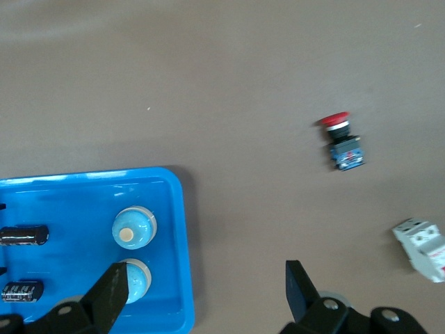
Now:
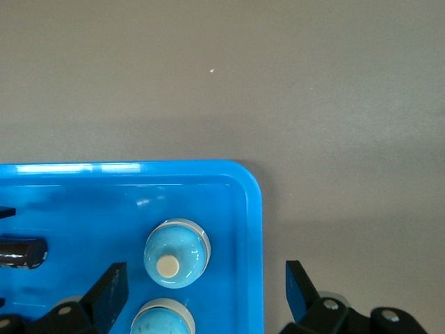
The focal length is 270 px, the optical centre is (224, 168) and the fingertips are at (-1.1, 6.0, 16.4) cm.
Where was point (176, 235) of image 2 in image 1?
[132, 216]
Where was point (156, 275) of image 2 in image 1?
[119, 240]
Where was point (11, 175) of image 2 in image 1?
[19, 184]
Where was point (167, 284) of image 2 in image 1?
[127, 246]
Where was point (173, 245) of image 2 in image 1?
[129, 221]
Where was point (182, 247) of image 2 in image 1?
[135, 223]
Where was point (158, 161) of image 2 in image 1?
[117, 170]
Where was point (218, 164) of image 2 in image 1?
[155, 170]
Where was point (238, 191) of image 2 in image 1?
[169, 187]
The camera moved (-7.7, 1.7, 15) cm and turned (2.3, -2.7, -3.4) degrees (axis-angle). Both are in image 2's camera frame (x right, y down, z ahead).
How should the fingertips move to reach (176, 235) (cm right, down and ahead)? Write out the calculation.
Match in image 1: (132, 216)
Lens distortion: small
Without the rotation = (132, 216) rotated by (-2.3, 2.7, 3.4) degrees = (142, 221)
Parallax in x = 142 - 176 = -34 px
Pixels from centre = 142 - 224 = -82 px
Depth = (focal length * move right - pixels from centre * move ahead) / parallax = (270 * (-7.7) - (-82) * 15) / (-34) = (-2079 - (-1230)) / (-34) = -849 / (-34) = 25.0 cm
Right of the camera = (x - centre x) * depth / focal length = (176 - 224) * 25.0 / 270 = -4.4 cm
Down from the camera = (y - centre y) * depth / focal length = (235 - 168) * 25.0 / 270 = 6.2 cm
From the fingertips = (right, down, depth) - fingertips = (-4.4, 6.2, 25.0) - (-1.1, 6.0, 16.4) = (-3.3, 0.2, 8.6) cm
Between the fingers? no
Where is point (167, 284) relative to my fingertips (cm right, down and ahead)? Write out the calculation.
Match in image 1: (127, 246)
Lens distortion: small
Without the rotation = (127, 246) rotated by (-2.3, 2.7, 3.4) degrees = (135, 251)
Parallax in y = 251 - 284 = -33 px
Pixels from centre = 251 - 168 = 83 px
Depth = (focal length * move down - pixels from centre * move ahead) / parallax = (270 * 1.7 - 83 * 15) / (-33) = (459 - 1245) / (-33) = -786 / (-33) = 23.8 cm
Right of the camera = (x - centre x) * depth / focal length = (167 - 224) * 23.8 / 270 = -5.0 cm
Down from the camera = (y - centre y) * depth / focal length = (284 - 168) * 23.8 / 270 = 10.2 cm
From the fingertips = (right, down, depth) - fingertips = (-5.0, 10.2, 23.8) - (-1.1, 6.0, 16.4) = (-3.9, 4.2, 7.4) cm
Between the fingers? no
